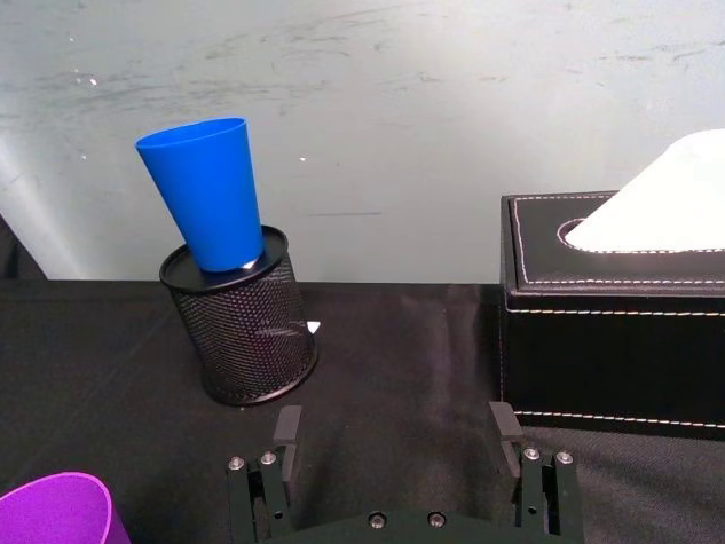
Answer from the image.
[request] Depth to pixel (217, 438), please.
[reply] That's 11.3 inches.
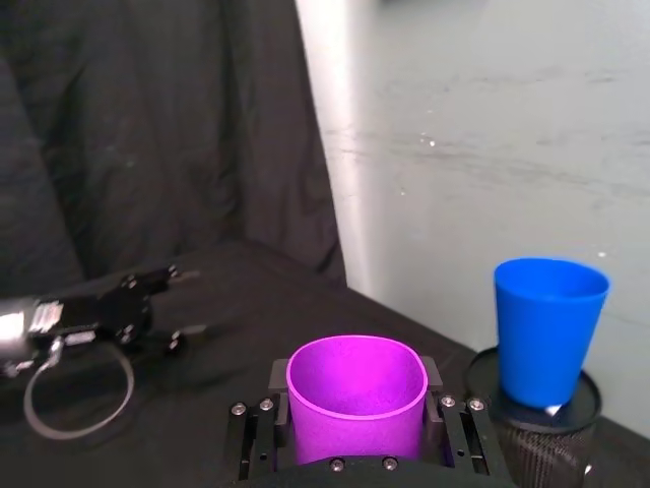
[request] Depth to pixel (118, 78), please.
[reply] That's 28.5 inches.
